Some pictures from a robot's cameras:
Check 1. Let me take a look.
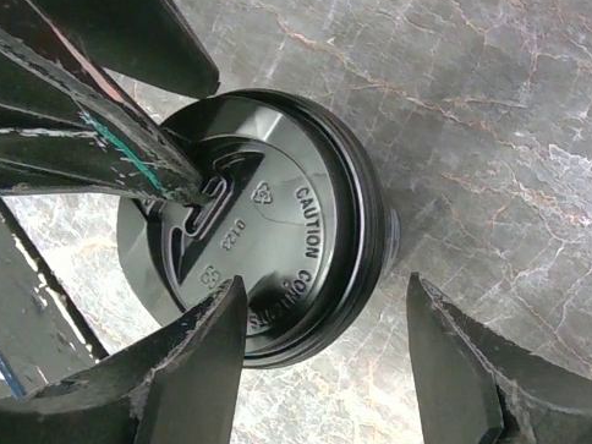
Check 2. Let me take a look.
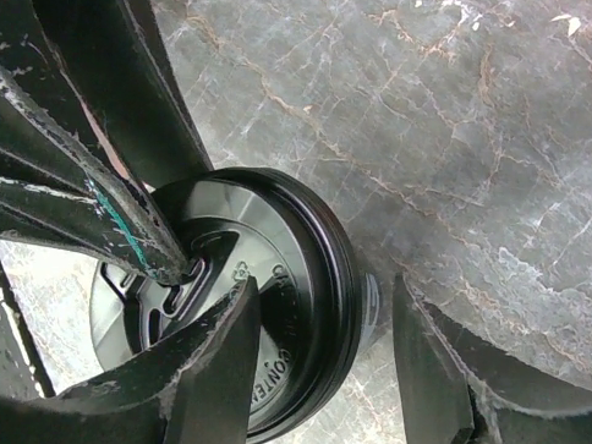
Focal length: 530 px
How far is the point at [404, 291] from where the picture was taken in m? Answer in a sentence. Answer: I'd say 0.133 m.
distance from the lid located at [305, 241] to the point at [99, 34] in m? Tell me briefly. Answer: About 0.080 m apart.
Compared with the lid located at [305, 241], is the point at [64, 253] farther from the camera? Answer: Yes.
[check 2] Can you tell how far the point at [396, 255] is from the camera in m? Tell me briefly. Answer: About 0.244 m from the camera.
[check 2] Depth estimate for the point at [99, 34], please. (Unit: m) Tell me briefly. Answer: 0.149 m or so.
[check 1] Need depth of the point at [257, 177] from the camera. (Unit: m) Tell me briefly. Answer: Around 0.159 m.
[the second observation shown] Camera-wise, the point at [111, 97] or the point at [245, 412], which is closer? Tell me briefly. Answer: The point at [245, 412], by the look of it.
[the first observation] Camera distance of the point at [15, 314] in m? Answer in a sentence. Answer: It's roughly 0.338 m from the lens.
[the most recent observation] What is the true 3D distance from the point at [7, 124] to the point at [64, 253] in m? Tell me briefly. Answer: About 0.206 m apart.
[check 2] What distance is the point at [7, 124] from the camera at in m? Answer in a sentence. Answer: I'd say 0.132 m.
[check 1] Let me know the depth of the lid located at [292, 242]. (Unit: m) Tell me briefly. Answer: Close to 0.152 m.
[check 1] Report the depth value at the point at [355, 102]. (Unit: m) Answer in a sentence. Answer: I'd say 0.261 m.
